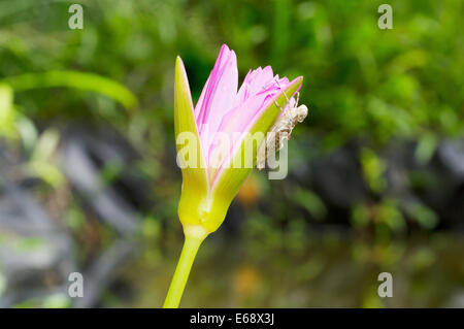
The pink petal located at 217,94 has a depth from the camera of 0.27 m.
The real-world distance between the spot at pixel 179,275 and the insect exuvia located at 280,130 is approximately 0.07 m.
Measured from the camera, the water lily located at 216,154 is 0.28 m away.
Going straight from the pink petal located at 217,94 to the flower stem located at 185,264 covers 0.07 m.
